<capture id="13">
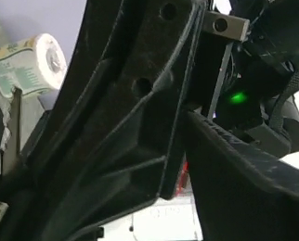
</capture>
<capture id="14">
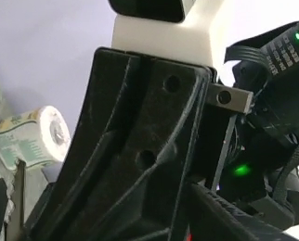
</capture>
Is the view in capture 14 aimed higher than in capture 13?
yes
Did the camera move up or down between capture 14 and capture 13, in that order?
down
